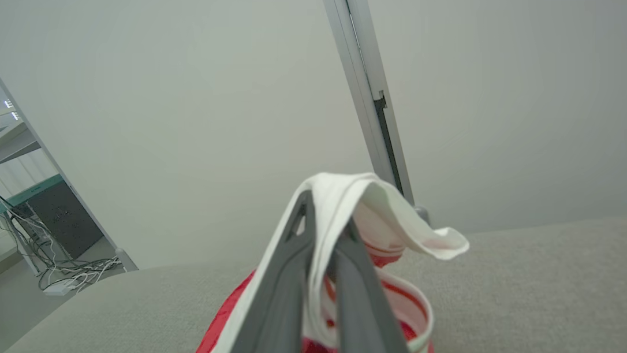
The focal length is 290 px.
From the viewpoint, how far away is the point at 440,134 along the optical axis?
54.0 cm

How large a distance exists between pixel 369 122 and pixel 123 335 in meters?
0.526

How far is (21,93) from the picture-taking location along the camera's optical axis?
81.1 centimetres

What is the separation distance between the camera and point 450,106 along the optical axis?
0.513m

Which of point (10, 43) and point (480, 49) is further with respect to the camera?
point (10, 43)

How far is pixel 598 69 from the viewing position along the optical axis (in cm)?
41.7

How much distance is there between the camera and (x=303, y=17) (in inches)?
20.68

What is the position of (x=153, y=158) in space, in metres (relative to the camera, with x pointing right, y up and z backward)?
(-0.434, 0.051, -0.777)

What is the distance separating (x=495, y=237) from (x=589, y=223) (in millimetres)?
95

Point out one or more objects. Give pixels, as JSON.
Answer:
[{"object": "white cloth", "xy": [360, 209]}, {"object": "desk", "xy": [8, 146]}]

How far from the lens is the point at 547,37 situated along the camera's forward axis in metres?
0.425

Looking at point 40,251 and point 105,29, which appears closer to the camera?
point 105,29

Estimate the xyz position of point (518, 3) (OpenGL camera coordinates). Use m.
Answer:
(0.317, 0.269, -0.420)

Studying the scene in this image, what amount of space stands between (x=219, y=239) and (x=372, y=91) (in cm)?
59.9

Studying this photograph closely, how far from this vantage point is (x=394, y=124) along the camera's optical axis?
561 millimetres

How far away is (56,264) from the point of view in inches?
68.28

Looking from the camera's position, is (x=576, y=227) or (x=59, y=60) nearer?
(x=576, y=227)

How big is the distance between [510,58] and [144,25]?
0.718 metres
